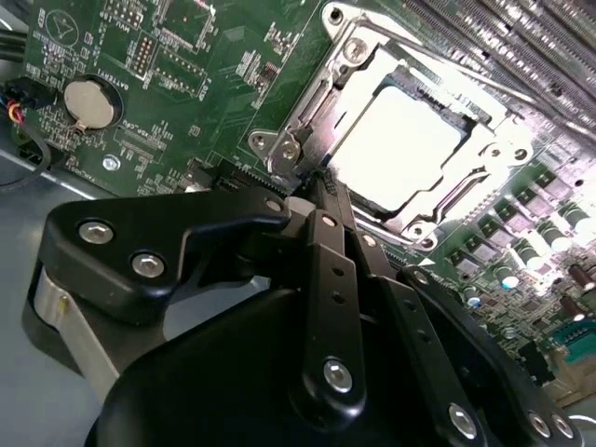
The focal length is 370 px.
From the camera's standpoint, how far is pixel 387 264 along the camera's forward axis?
11.7 cm

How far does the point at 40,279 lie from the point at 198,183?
0.283 ft

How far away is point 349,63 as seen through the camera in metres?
0.135

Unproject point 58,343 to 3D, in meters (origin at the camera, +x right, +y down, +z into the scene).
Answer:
(-0.051, 0.026, 0.079)

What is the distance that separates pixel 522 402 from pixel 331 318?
49mm

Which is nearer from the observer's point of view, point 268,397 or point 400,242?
point 268,397

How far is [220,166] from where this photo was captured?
16.2 centimetres

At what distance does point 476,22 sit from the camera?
0.416 feet

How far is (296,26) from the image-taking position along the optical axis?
13.4cm

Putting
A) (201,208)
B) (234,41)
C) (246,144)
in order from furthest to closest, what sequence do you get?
1. (246,144)
2. (234,41)
3. (201,208)

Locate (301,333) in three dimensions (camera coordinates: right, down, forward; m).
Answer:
(0.001, 0.022, 0.071)

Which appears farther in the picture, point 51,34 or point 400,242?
point 400,242

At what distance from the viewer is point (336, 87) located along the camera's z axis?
140 millimetres

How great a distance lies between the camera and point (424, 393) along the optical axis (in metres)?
0.068

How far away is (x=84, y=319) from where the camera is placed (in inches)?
2.66

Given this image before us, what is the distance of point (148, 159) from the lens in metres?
0.168

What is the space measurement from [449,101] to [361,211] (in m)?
0.058

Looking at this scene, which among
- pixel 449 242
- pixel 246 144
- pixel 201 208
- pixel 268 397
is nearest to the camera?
pixel 268 397

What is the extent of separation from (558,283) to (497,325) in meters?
0.040

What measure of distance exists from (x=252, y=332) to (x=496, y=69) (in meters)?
0.130

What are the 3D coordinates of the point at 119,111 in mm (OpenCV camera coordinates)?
(-74, -46, 153)

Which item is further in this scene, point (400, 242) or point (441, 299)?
point (400, 242)

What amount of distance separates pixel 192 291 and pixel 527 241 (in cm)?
16.1
